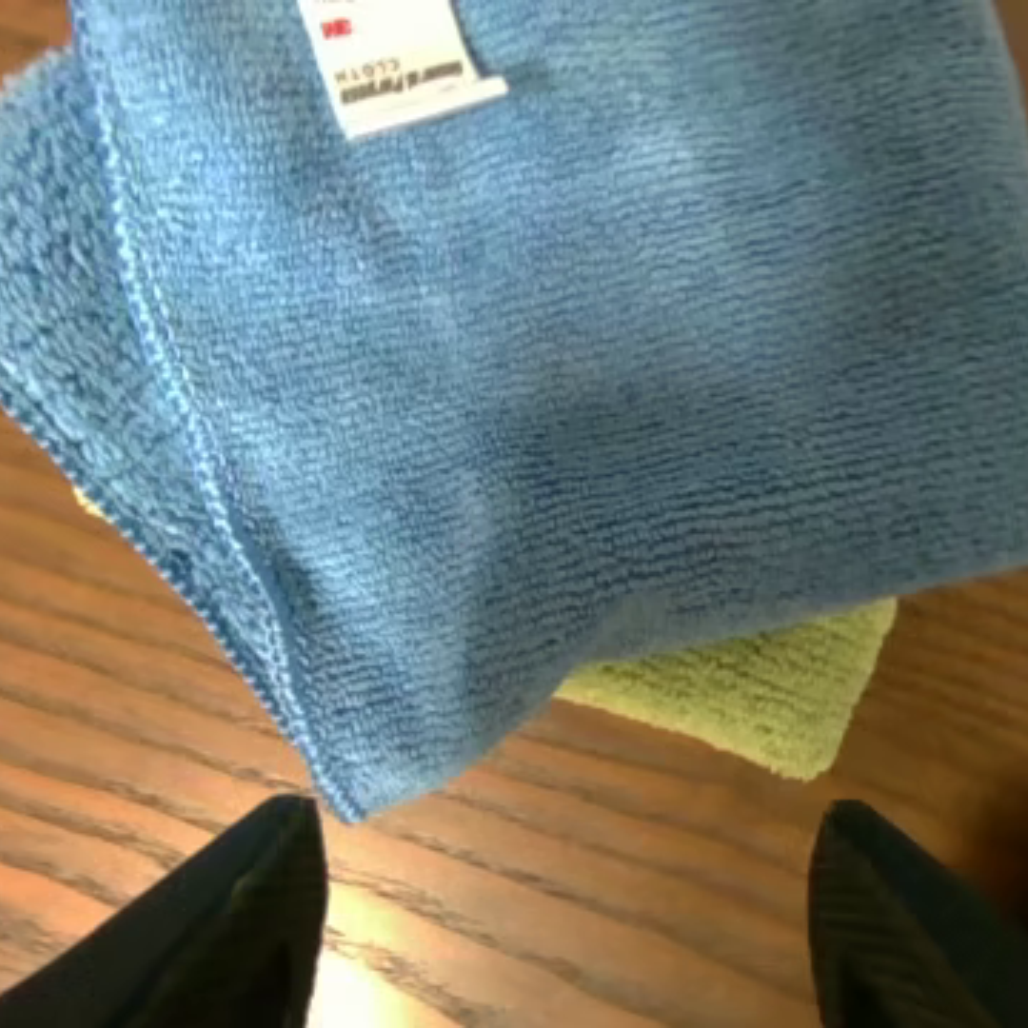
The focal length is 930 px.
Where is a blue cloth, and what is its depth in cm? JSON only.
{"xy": [581, 375], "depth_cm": 13.7}
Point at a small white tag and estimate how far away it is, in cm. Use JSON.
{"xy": [389, 47], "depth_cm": 12.4}
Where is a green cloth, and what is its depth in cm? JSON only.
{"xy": [758, 695], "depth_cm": 16.8}
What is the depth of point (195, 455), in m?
0.13
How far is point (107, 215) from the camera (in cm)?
11.9
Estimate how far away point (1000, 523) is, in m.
0.13
